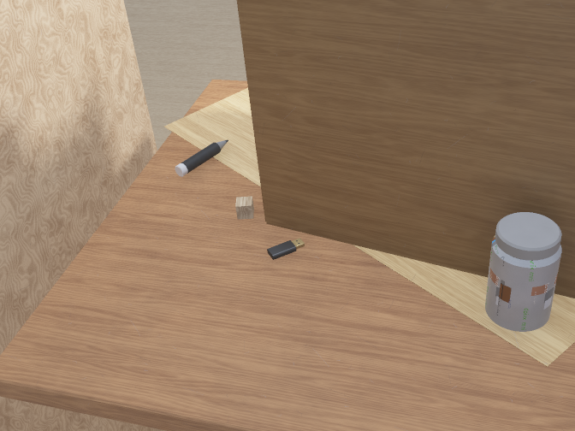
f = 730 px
Q: Compare the marker at pixel (199, 158) with the plug at pixel (285, 248): which one is closer to the camera?
A: The plug
Q: Please determine how far apart point (167, 144) and the block at pixel (245, 208) are.
A: 9.2 in
Q: Which would the camera see as farther away: the block at pixel (245, 208) or the jar at pixel (523, 271)?
A: The block
Q: What depth does the camera see point (459, 204) at?
A: 29.7 in
